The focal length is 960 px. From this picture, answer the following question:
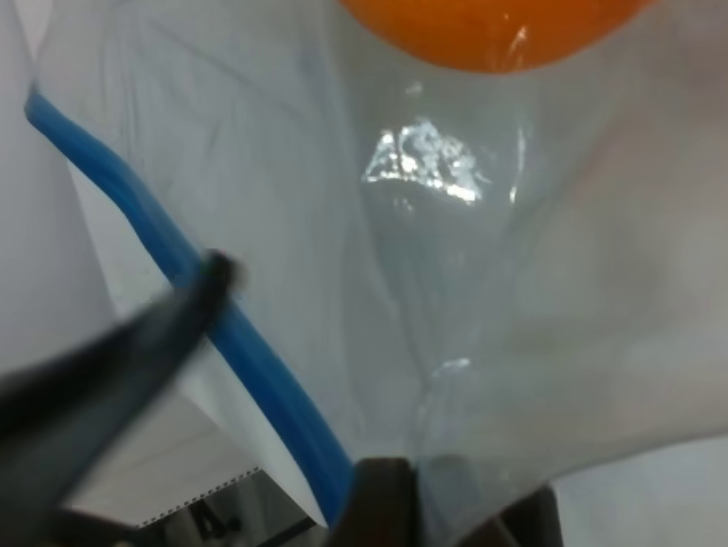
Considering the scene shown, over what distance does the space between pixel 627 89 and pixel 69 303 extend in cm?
71.4

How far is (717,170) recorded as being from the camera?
0.182 metres

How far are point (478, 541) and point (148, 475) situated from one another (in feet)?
3.900

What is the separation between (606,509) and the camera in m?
0.257

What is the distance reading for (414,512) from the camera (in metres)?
0.100

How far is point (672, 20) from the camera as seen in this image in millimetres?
181

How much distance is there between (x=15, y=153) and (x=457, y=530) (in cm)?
71.6

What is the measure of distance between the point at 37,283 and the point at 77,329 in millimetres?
62

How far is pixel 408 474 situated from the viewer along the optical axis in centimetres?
10.9

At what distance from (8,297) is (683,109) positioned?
2.359 feet

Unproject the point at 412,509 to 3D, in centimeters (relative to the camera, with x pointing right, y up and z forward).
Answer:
(0.5, -2.4, 10.0)

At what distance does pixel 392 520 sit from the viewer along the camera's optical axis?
0.098 meters

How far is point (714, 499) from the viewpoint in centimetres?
22.0

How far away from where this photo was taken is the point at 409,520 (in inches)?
3.86

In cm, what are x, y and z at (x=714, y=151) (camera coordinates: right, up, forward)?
(6.6, 2.3, 18.2)

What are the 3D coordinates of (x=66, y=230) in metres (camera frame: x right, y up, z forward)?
(-0.245, 0.036, 0.802)

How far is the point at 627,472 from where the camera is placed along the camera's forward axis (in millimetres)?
243
